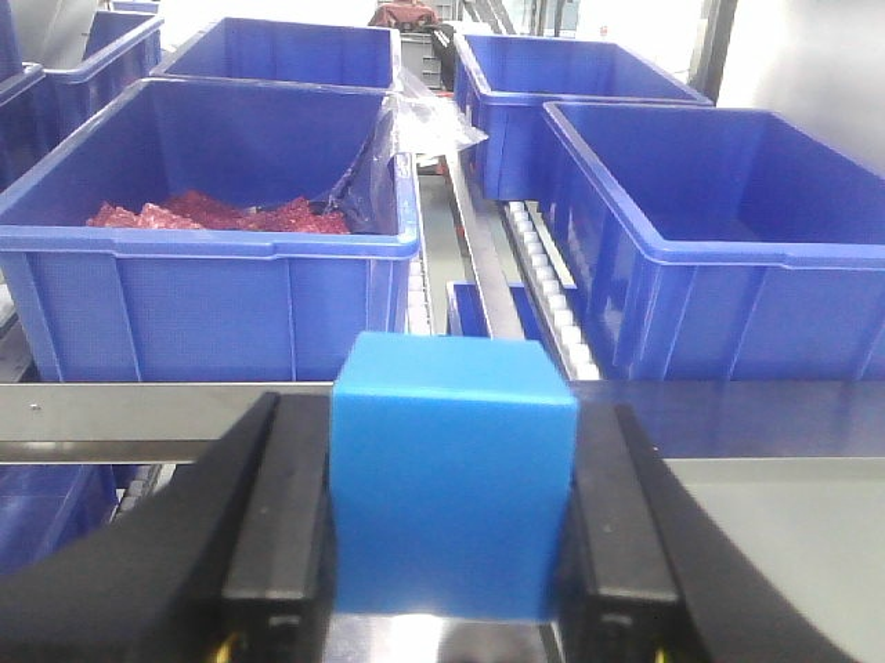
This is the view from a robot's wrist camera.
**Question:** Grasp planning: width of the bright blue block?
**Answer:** roughly 3.3 cm

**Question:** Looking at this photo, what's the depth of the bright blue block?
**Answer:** roughly 9.5 cm

